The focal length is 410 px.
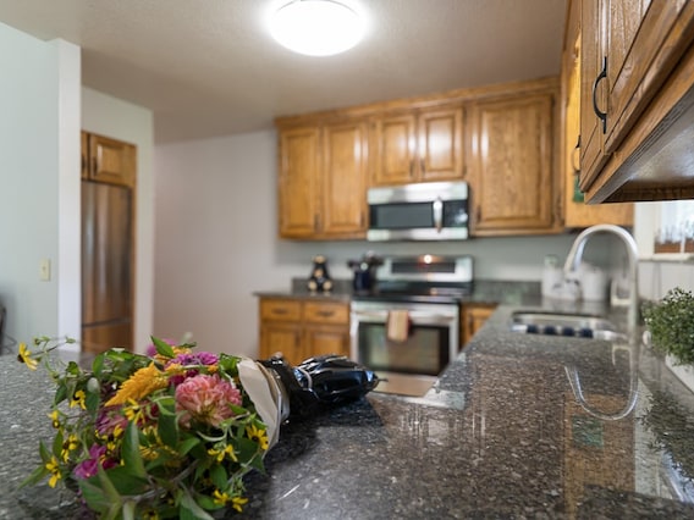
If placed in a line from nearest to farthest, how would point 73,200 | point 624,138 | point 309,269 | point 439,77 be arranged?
point 624,138
point 73,200
point 439,77
point 309,269

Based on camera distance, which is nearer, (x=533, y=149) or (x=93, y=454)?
(x=93, y=454)

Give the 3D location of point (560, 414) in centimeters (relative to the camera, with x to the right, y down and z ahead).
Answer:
(39, 28, 75)

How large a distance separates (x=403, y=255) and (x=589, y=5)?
2431 mm

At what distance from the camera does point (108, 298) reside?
2724 millimetres

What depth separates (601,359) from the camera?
1187 millimetres

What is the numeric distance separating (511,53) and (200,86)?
74.6 inches

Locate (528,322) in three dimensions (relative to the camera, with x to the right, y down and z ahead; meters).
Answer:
(0.91, 0.32, 2.08)

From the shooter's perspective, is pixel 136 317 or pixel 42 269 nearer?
pixel 42 269

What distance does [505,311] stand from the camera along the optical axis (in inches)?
86.9

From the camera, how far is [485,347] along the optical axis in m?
1.36

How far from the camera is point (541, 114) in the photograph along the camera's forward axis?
2.66m

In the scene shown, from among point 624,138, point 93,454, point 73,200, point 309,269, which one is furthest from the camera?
point 309,269

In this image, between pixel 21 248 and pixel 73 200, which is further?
pixel 73 200

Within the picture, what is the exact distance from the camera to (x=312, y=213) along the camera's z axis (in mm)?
3308

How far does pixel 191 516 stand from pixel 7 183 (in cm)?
171

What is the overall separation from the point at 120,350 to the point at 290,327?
103 inches

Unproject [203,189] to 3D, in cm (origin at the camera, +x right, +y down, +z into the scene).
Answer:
(-140, -69, 407)

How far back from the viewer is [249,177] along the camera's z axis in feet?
12.7

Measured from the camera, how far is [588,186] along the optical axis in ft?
3.42

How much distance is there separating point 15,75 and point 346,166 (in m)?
2.04

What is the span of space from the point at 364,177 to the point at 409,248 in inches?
26.8

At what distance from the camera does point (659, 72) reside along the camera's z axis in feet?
1.53
